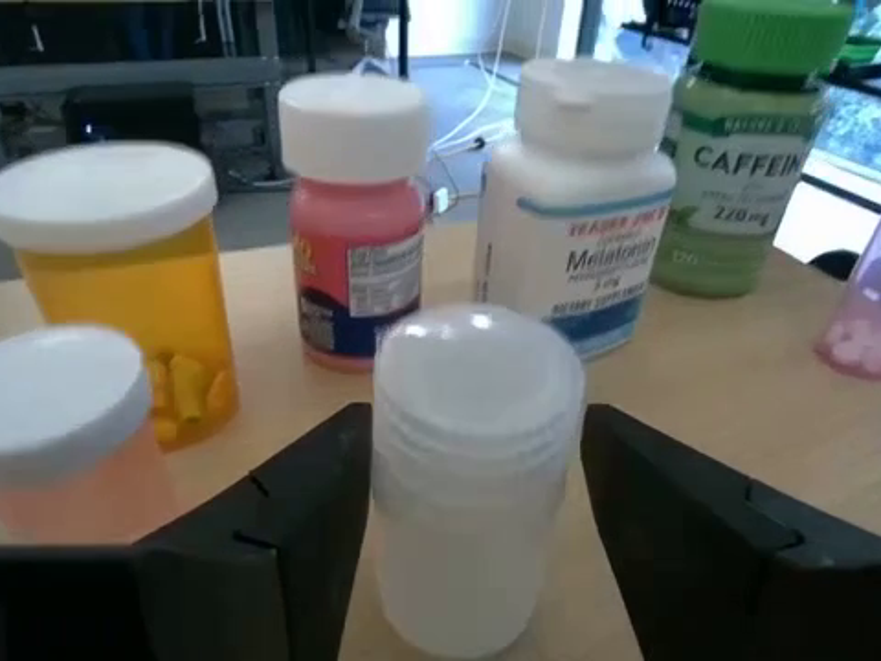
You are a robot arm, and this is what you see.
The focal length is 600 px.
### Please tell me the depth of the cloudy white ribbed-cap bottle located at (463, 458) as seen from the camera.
Roughly 9.8 cm.

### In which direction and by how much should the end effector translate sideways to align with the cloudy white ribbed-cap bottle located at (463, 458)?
0.3 cm to the left.

